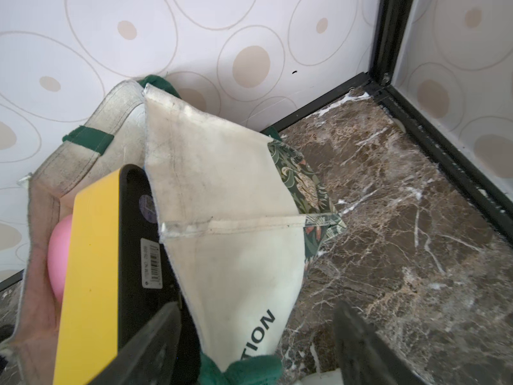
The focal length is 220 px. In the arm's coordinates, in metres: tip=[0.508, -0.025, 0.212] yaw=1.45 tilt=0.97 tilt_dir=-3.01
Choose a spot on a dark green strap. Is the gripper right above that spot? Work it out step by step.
Dark green strap: at (86, 138)
Going straight down, the gripper lands at: (310, 309)
Offset right in the image ≈ -0.200 m
Offset up in the image ≈ 0.153 m
Image right, in the arm's axes = (cos(yaw), sin(yaw)) = (cos(1.45), sin(1.45)) = (0.121, 0.993)
Image up, in the arm's axes = (-sin(yaw), cos(yaw)) = (-0.993, 0.121)
Move = offset right × image right + offset up × image up = -0.200 × (0.121, 0.993) + 0.153 × (-0.993, 0.121) = (-0.176, -0.180) m
New position = tip + move = (0.508, -0.025) + (-0.176, -0.180) = (0.332, -0.205) m
Length of the move = √((-0.176)² + (-0.180)²) = 0.252 m
Lined up (within 0.02 m)? 0.252 ≥ 0.02, so no
